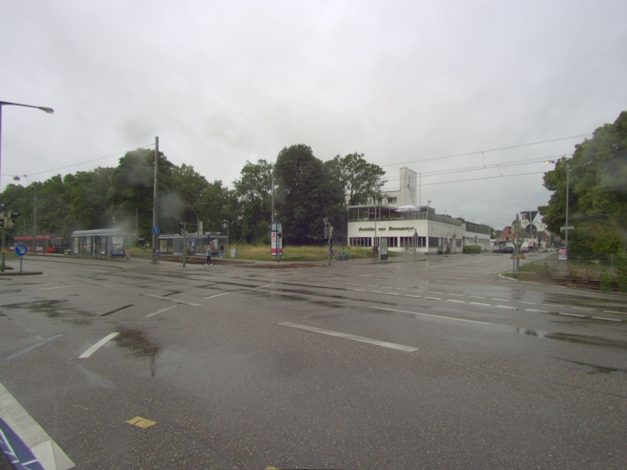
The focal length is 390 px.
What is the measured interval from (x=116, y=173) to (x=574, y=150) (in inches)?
2724

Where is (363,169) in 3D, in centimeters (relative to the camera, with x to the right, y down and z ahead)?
(912, -1179, 7175)

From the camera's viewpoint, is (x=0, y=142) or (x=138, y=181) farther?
(x=138, y=181)

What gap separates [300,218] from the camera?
204 ft

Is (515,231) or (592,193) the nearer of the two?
(515,231)

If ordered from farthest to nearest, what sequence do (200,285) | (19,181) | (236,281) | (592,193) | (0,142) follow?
(592,193)
(19,181)
(0,142)
(236,281)
(200,285)

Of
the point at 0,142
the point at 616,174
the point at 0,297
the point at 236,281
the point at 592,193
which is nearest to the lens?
the point at 0,297

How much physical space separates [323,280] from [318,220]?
143ft

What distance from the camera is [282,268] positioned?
3154 centimetres

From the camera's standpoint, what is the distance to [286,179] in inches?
2532

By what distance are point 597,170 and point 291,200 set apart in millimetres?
42234

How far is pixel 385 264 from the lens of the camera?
3773cm

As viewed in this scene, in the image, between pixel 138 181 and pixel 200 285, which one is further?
pixel 138 181

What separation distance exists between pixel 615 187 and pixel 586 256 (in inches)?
610

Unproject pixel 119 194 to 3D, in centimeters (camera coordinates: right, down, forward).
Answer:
(-3419, -694, 6843)

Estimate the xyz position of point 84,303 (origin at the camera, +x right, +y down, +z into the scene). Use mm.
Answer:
(-5775, 1680, 9769)

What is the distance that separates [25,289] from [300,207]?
5143 centimetres

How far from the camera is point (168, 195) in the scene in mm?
74003

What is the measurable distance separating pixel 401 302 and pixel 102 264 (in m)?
33.8

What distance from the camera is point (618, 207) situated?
41.1m

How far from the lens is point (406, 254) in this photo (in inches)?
2217

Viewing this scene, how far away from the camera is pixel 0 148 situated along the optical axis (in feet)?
77.6

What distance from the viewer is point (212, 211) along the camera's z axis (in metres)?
76.5
